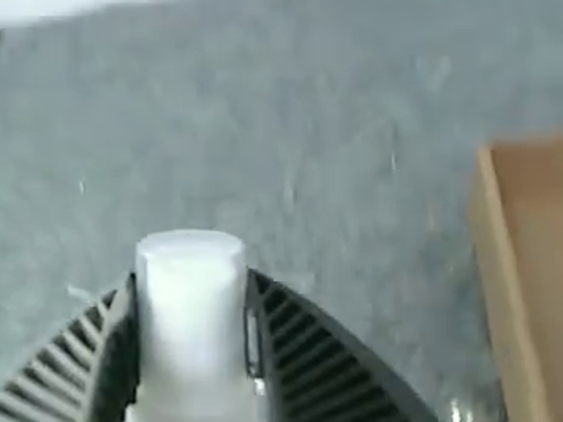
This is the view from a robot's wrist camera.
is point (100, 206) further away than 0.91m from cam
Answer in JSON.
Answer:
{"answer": false}
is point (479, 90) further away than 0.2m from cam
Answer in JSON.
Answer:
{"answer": true}
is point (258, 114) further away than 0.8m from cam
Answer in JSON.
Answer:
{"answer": false}
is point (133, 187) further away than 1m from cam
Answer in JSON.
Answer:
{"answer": false}
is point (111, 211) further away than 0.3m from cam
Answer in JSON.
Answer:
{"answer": true}
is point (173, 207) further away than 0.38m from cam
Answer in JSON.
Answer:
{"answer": true}
